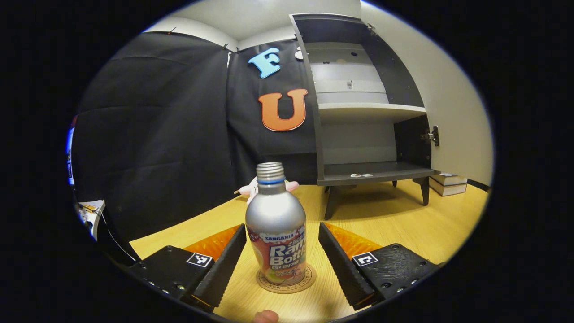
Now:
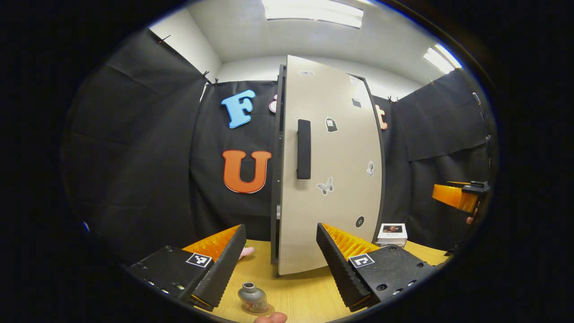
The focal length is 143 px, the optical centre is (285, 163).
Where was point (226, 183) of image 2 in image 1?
[265, 124]
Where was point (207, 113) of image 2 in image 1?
[237, 72]
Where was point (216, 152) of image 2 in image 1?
[252, 99]
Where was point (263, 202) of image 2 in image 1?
[307, 136]
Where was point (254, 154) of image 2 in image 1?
[289, 93]
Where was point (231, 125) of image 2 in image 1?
[262, 76]
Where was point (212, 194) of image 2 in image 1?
[252, 139]
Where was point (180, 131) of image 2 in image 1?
[213, 88]
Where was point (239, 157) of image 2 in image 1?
[275, 98]
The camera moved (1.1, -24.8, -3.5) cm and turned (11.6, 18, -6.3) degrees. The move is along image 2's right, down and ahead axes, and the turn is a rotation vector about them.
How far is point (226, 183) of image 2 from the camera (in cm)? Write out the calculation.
Match in image 1: (265, 124)
Lens distortion: too large to triangulate
Depth by eye ~ 78.2 cm
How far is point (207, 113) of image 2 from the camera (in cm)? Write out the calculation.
Match in image 1: (237, 72)
Lens distortion: too large to triangulate
Depth by eye ~ 85.9 cm
